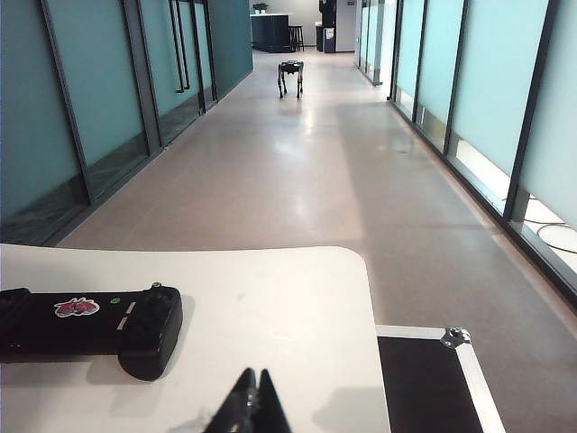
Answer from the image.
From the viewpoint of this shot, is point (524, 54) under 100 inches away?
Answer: yes
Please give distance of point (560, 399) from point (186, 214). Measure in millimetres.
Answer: approximately 1901 millimetres
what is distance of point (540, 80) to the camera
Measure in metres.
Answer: approximately 1.806 metres
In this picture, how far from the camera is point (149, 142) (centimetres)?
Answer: approximately 323.0 centimetres
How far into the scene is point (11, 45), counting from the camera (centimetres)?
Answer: approximately 174.6 centimetres
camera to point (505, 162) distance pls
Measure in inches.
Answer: approximately 85.0 inches
